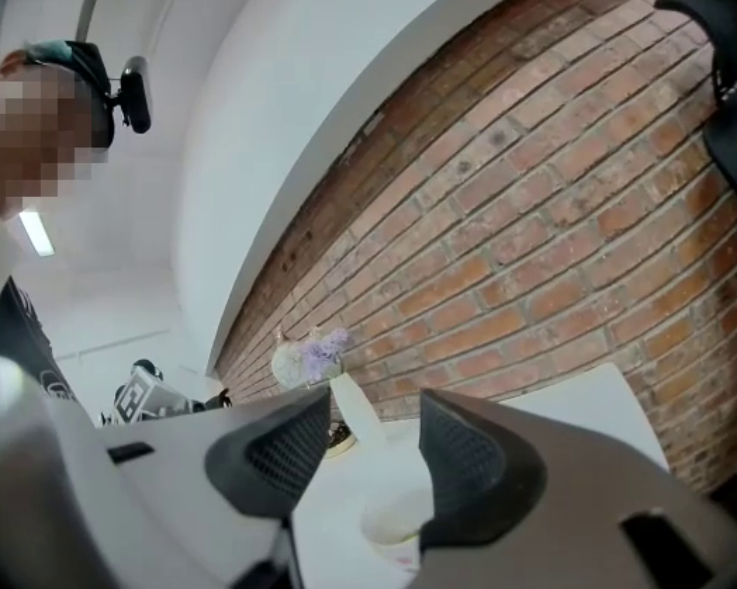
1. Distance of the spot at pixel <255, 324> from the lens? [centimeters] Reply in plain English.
The spot at pixel <255, 324> appears at a camera distance of 106 cm.
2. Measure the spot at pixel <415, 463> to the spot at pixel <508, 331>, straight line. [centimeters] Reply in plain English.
As the crow flies, the spot at pixel <415, 463> to the spot at pixel <508, 331> is 32 cm.
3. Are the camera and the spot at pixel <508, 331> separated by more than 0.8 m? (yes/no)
No.
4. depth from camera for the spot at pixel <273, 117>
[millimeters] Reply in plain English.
The spot at pixel <273, 117> sits 449 mm from the camera.
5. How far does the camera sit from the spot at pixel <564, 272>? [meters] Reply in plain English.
In this image, the depth of the spot at pixel <564, 272> is roughly 0.29 m.
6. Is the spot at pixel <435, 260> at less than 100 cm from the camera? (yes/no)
Yes.
